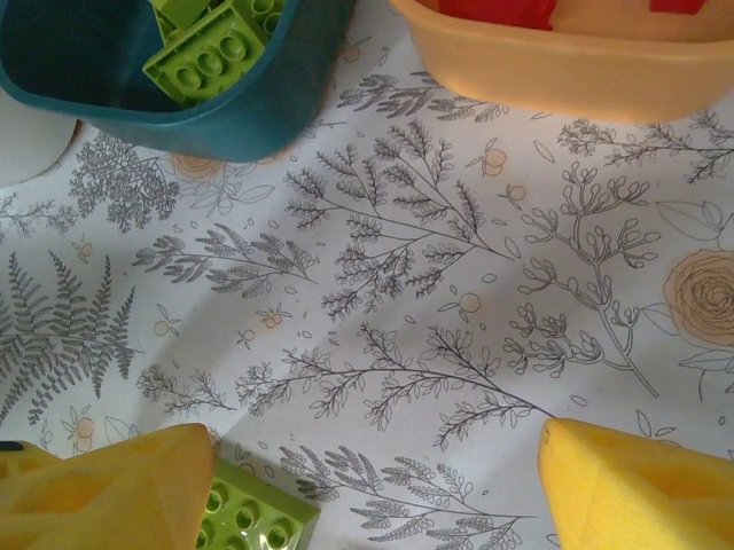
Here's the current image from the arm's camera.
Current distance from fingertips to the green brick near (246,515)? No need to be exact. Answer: 12 cm
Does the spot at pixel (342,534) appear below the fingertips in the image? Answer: yes
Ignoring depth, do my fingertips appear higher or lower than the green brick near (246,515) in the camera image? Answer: higher
